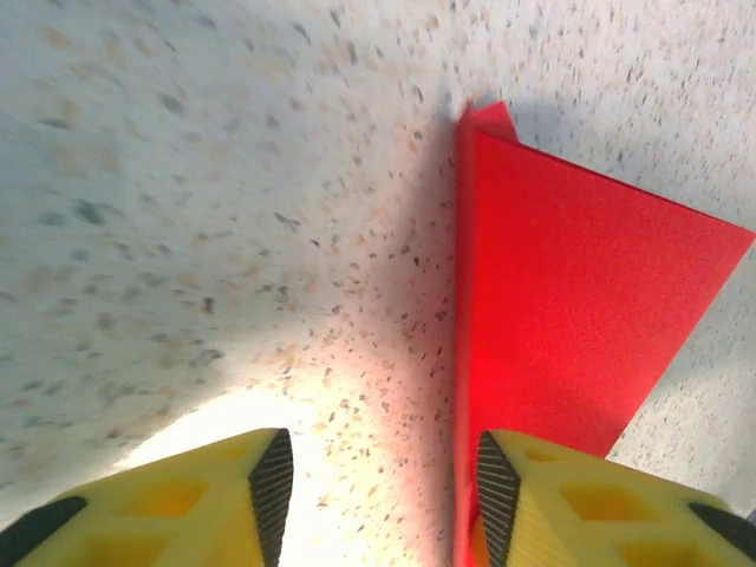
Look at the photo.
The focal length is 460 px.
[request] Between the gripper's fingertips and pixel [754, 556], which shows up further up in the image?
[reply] The gripper's fingertips are further up in the image.
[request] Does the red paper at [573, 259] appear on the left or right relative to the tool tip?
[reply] Compared with the jaws, the red paper at [573, 259] is off to the right.
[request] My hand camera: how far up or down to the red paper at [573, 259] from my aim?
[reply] Seen from the wrist camera, the red paper at [573, 259] sits off the gripper axis vertically, at 2.0 centimetres up.
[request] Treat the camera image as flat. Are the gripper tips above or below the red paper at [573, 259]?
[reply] The gripper tips appear below the red paper at [573, 259] in the camera image.
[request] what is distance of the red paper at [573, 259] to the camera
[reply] From the lens, the red paper at [573, 259] is about 13.0 centimetres away.
